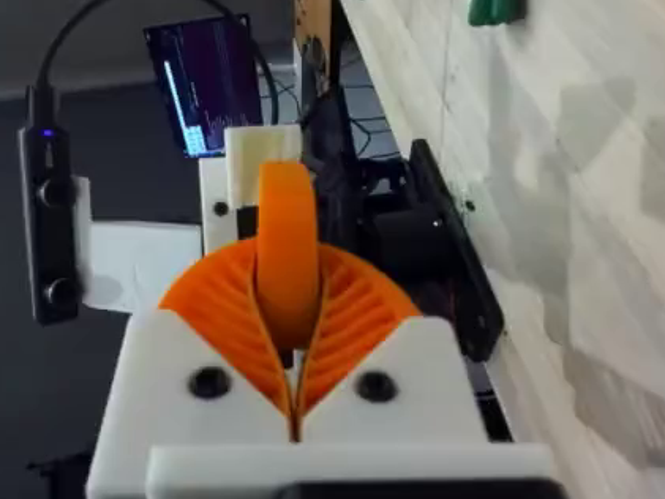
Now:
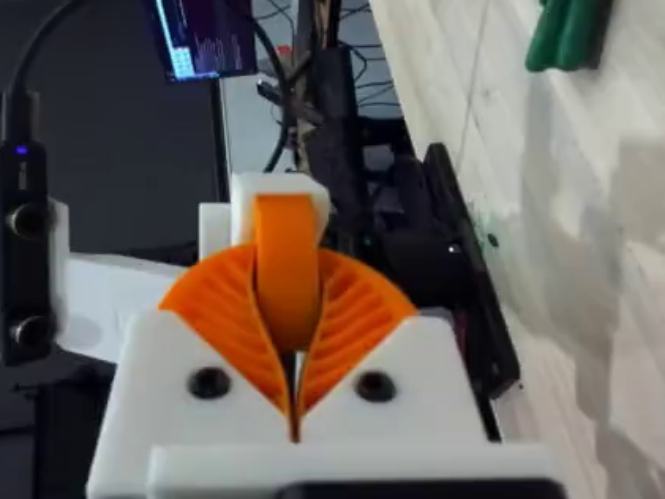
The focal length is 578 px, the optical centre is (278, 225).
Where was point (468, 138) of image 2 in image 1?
[444, 125]
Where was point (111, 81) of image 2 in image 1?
[128, 164]
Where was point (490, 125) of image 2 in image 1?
[458, 105]
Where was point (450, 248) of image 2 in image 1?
[435, 223]
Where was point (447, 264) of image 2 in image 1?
[434, 240]
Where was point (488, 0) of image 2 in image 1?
[447, 0]
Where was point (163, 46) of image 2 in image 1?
[177, 127]
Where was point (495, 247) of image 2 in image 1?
[472, 211]
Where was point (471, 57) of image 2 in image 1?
[439, 53]
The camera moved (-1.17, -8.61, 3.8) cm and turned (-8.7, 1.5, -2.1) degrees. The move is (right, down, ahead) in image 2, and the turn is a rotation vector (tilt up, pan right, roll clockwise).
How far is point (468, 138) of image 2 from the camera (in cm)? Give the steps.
Match in image 1: (444, 125)
Lens distortion: small
Corrected for the turn = (444, 125) rotated by (8.7, -1.5, 2.1) degrees = (439, 39)
Shift in y = 39 - 138 = -99 px
Pixels from centre = 39 - 225 = -186 px
Depth = (focal length × move down - pixels from centre × move ahead) / shift = (578 × (-8.61) - (-186) × 3.8) / (-99) = (-4976.58 - (-706.8)) / (-99) = -4269.78 / (-99) = 43.1 cm
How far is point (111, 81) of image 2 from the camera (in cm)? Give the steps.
Match in image 1: (128, 164)
Lens distortion: small
Corrected for the turn = (128, 164) rotated by (8.7, -1.5, 2.1) degrees = (111, 66)
Shift in y = 66 - 81 = -15 px
Pixels from centre = 66 - 225 = -159 px
Depth = (focal length × move down - pixels from centre × move ahead) / shift = (578 × (-8.61) - (-159) × 3.8) / (-15) = (-4976.58 - (-604.2)) / (-15) = -4372.38 / (-15) = 291.5 cm
